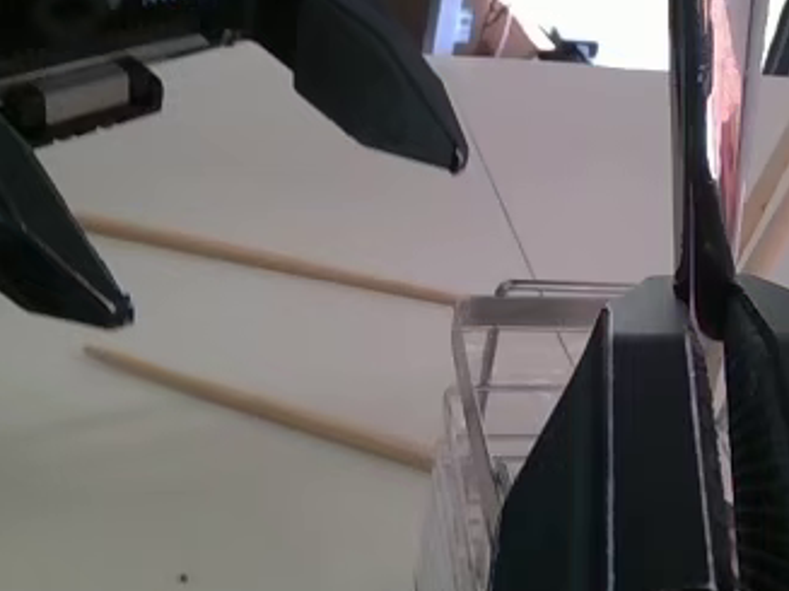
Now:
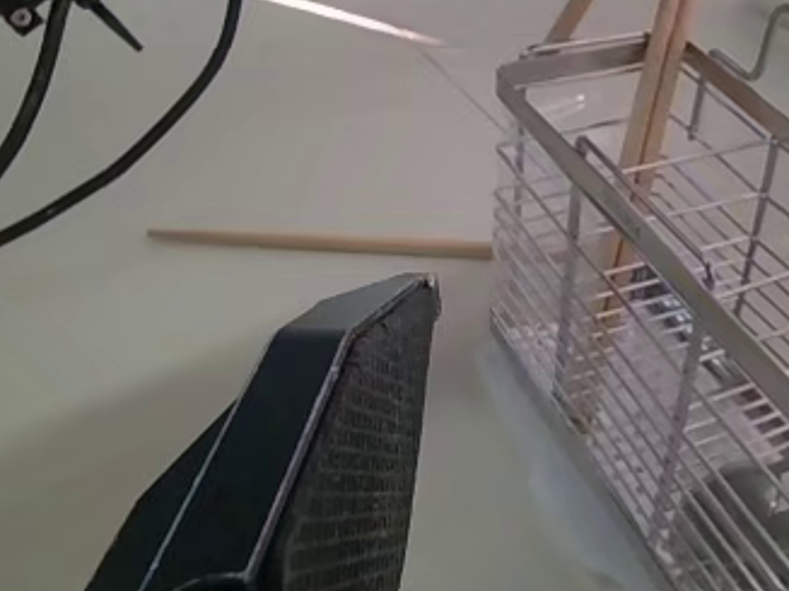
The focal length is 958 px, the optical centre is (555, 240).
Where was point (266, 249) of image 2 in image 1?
[208, 398]
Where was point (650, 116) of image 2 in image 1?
hidden
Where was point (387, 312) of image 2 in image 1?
on the gripper
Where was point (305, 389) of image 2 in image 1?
on the gripper
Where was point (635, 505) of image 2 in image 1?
out of view
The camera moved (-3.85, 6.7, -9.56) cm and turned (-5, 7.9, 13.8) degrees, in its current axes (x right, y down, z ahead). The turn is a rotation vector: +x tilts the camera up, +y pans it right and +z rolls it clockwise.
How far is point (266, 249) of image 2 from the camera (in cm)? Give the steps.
In image 1: (208, 398)
Lens distortion: small
Corrected for the turn = (208, 398) rotated by (5, -7.9, -13.8) degrees = (99, 418)
Parallax in y = 418 − 249 = 169 px
Pixels from centre = 418 − 240 = 178 px
Depth = (focal length × move down − pixels from centre × move ahead) / parallax = (958 × 6.7 − 178 × (-9.56)) / 169 = (6418.6 − (-1701.68)) / 169 = 8120.28 / 169 = 48.0 cm
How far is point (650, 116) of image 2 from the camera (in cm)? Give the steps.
In image 1: hidden, so can't triangulate
Estimated depth ≈ 36.9 cm
